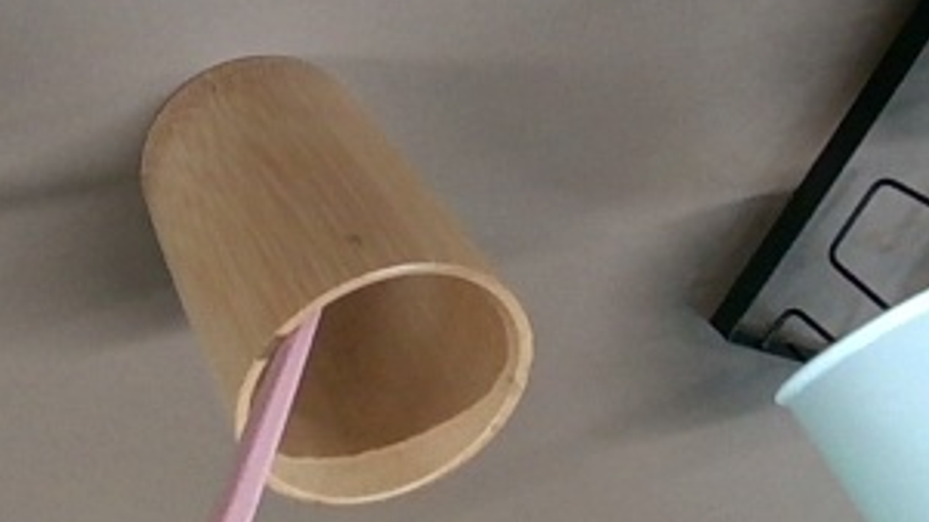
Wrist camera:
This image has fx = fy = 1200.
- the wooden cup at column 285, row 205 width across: 7.3 centimeters
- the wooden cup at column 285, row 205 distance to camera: 31.9 centimeters
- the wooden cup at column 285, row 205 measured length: 14.3 centimeters
